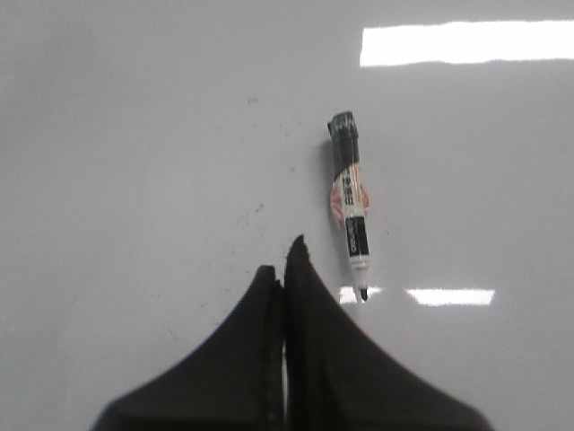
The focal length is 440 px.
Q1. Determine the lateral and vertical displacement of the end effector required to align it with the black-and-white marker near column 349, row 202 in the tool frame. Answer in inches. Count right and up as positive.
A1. [1.9, -1.8]

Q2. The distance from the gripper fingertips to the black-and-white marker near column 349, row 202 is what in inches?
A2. 8.6

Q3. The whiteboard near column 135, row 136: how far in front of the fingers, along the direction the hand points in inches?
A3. 10.7

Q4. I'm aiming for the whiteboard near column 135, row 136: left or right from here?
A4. left

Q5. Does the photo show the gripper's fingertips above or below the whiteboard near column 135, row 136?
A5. below

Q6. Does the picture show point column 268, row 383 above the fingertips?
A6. no

